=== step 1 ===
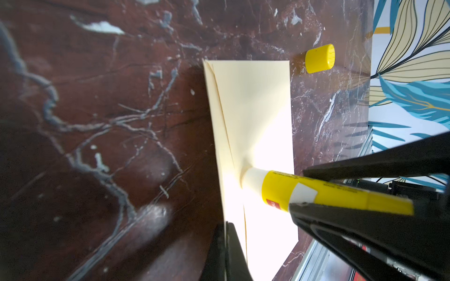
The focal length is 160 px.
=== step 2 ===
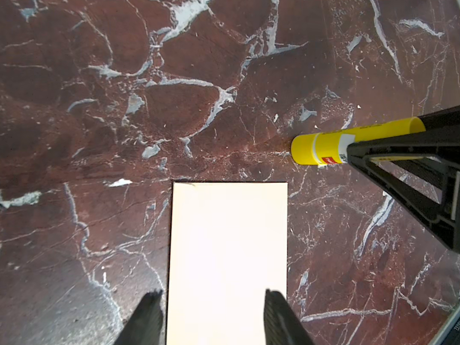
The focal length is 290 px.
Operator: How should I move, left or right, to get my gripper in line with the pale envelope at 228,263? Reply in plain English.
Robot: The answer is right.
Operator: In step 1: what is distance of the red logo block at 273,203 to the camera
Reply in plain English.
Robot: Depth: 110 millimeters.
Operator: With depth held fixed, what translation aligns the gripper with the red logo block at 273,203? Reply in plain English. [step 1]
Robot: Slide 34 millimeters to the right and 1 millimeter up.
